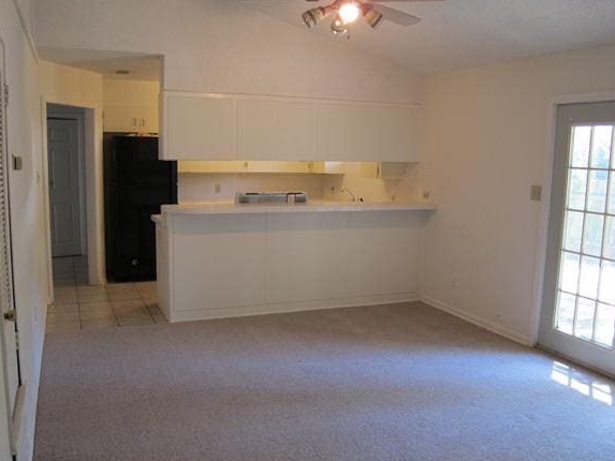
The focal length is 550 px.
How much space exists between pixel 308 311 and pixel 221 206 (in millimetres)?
1367

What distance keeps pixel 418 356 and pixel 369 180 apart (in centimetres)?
285

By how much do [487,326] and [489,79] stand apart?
7.30 feet

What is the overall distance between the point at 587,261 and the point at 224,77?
3457 millimetres

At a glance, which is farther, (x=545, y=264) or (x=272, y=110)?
(x=272, y=110)

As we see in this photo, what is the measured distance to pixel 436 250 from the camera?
5757 mm

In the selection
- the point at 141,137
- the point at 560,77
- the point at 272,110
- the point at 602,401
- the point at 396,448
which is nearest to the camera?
the point at 396,448

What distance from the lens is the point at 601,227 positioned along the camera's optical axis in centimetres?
403

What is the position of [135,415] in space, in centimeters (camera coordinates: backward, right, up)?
(-323, -101, -109)

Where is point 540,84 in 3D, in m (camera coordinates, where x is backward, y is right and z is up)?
(-4.44, 1.87, 1.18)

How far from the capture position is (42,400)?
3383 millimetres

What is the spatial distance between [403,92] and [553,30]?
204 cm

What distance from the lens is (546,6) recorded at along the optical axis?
359cm

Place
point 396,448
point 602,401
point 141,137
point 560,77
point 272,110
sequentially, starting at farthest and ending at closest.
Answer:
point 141,137 → point 272,110 → point 560,77 → point 602,401 → point 396,448

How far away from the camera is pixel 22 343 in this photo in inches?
105

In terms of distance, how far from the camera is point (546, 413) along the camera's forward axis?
3.38 metres

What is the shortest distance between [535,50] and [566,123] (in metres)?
0.63

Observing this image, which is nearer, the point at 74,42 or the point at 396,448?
the point at 396,448

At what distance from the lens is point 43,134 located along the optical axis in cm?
540

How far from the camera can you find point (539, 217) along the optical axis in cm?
448

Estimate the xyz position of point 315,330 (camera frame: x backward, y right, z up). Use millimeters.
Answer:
(-4901, 67, -892)

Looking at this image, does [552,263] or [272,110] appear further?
[272,110]

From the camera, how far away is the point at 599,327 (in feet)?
13.4
